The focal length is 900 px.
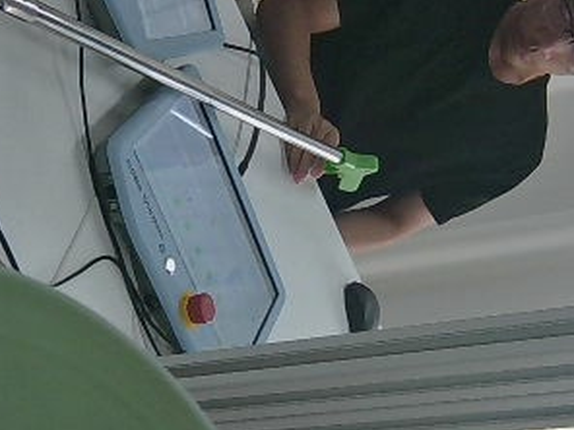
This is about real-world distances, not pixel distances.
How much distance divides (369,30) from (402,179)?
246 mm

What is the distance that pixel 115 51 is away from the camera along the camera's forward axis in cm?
76.3

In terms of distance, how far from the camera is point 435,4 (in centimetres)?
136.0

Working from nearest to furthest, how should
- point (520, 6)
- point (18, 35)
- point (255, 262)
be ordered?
point (18, 35) → point (255, 262) → point (520, 6)

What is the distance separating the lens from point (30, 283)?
0.715 ft

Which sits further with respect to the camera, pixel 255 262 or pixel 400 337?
pixel 255 262

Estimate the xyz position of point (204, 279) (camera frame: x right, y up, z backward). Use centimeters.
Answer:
(-8.0, -6.3, -87.6)

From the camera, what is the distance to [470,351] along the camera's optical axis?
0.434m

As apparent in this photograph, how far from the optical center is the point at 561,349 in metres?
0.416

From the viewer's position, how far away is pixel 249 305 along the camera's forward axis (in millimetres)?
960

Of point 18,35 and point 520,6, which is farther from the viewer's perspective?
point 520,6

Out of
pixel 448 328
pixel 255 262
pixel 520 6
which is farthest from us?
pixel 520 6

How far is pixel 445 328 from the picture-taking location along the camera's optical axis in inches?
17.85

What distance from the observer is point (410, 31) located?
1.362 metres

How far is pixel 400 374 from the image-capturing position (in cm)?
44.8

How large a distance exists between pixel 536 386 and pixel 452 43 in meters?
1.005

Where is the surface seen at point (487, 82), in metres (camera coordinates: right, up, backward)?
(0.305, 0.202, -1.384)

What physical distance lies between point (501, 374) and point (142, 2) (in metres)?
0.554

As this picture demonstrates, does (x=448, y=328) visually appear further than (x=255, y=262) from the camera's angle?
No

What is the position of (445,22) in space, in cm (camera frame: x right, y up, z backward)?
(23.6, 28.8, -136.3)

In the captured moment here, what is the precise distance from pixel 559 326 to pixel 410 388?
8.0 cm

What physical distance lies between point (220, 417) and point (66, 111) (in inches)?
14.17

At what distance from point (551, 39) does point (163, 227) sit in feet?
2.432
